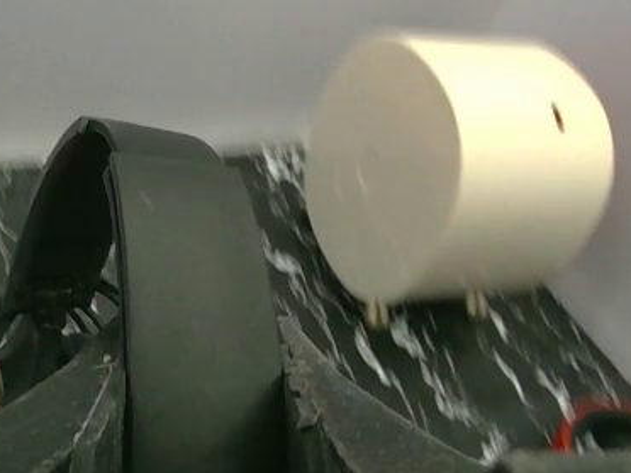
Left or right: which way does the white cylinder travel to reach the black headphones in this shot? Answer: left
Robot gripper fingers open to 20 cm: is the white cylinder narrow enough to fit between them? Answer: no
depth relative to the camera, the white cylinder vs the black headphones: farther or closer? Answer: farther
